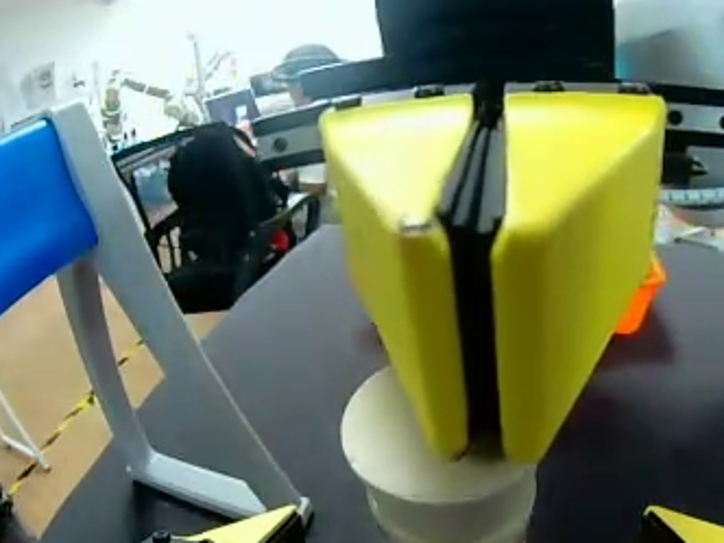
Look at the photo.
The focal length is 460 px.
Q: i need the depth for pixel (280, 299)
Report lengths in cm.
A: Pixel (280, 299) sits about 55.3 centimetres away.
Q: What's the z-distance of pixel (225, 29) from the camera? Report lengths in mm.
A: 4313 millimetres from the camera.
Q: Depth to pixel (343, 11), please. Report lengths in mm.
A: It's roughly 4232 millimetres from the lens.
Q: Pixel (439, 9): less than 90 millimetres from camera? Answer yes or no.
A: No.
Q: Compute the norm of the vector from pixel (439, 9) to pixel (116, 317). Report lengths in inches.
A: Just about 108.3 inches.
